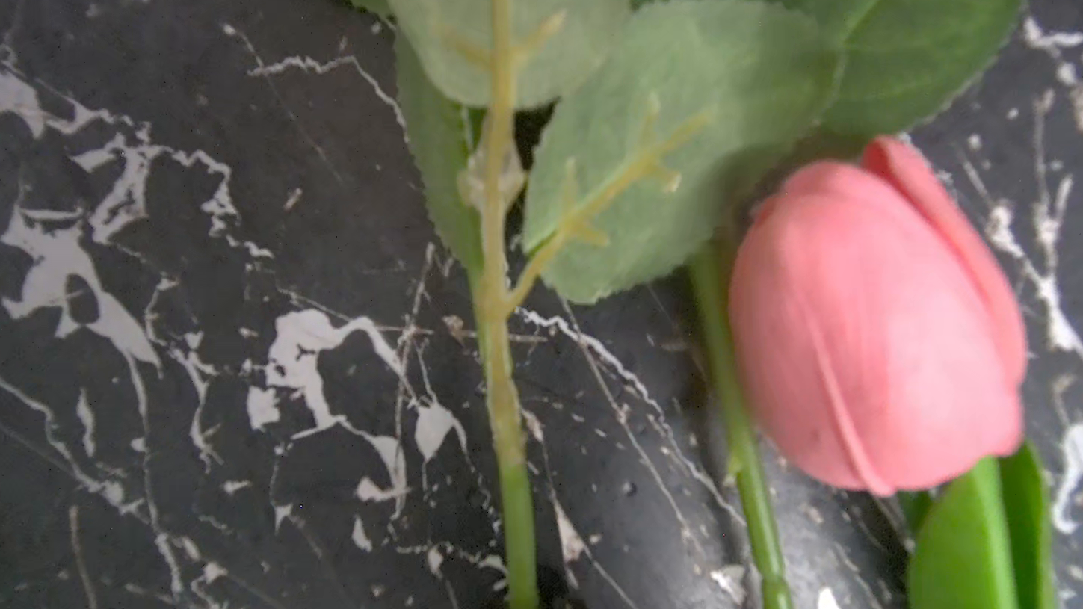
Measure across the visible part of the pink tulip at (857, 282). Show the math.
Real span ≈ 4.5 cm
Edges: (812, 163), (934, 485)
Span in pixels = √((934 - 812)² + (485 - 163)²) = 344 px
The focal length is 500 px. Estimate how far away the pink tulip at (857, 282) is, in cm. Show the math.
Distance from the camera = focal length · real span / span in pixels = 500 · 4.5 / 344 = 6.5 cm
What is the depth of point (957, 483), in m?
0.075
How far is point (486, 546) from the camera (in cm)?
9.7
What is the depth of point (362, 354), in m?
0.097
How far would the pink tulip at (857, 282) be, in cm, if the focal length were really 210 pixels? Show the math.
Distance from the camera = focal length · real span / span in pixels = 210 · 4.5 / 344 = 2.7 cm
